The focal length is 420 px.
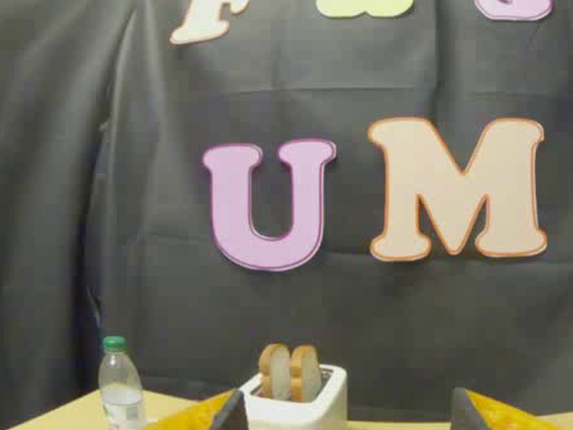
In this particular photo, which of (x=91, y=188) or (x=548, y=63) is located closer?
(x=548, y=63)

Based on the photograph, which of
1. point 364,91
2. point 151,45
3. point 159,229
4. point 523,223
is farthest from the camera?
point 151,45

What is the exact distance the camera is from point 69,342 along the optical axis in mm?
885

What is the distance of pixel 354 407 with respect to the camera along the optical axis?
75.6cm

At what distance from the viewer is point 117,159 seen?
962mm

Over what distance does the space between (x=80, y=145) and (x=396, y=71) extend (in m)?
0.783

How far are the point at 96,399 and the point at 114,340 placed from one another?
340 millimetres

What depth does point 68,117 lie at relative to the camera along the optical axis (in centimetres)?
95.4

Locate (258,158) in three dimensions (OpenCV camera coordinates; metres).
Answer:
(-0.062, -0.136, 0.877)

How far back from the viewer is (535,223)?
27.38 inches

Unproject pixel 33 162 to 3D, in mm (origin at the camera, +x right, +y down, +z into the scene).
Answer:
(-621, -149, 881)

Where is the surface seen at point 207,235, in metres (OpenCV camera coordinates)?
(-0.171, 0.049, 0.887)

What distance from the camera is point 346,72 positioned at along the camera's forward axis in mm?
848

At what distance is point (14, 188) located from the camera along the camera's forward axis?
2.758 ft

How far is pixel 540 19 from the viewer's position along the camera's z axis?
72.7cm

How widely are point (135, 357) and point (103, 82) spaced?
0.810 m

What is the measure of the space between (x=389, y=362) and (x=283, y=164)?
50.0cm

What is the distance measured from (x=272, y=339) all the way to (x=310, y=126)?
0.506m

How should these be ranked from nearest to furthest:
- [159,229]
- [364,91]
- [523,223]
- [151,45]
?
[523,223] → [364,91] → [159,229] → [151,45]

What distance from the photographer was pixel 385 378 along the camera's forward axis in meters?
0.747

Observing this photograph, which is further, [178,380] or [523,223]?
[178,380]

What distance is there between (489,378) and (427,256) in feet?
1.008

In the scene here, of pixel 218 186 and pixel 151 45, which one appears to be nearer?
pixel 218 186
